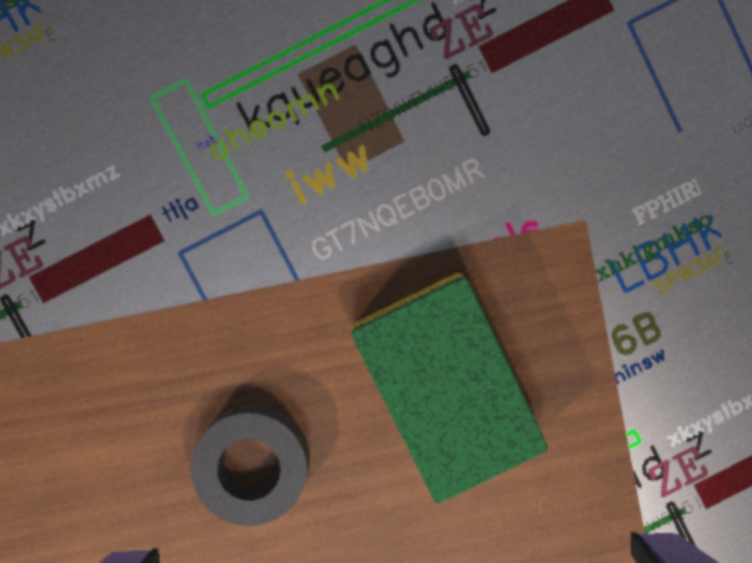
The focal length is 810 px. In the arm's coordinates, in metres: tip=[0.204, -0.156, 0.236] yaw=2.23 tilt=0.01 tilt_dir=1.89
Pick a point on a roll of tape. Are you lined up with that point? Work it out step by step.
Roll of tape: pixel (235, 495)
Going straight down, the gripper lands at: (387, 331)
Gap right in the picture ≈ -0.080 m
Gap up in the picture ≈ -0.084 m
Picture right, in the arm's axes = (cos(yaw), sin(yaw)) = (cos(2.23), sin(2.23)) = (-0.612, 0.790)
Picture up, in the arm's axes = (-sin(yaw), cos(yaw)) = (-0.790, -0.612)
Move = gap right × picture right + gap up × picture up = -0.080 × (-0.612, 0.790) + (-0.084) × (-0.790, -0.612) = (0.115, -0.012) m
Goal = tip + move = (0.204, -0.156) + (0.115, -0.012) = (0.319, -0.168) m
Length of the move = √(0.115² + (-0.012)²) = 0.116 m
Lined up (within 0.02 m)? 0.116 ≥ 0.02, so no
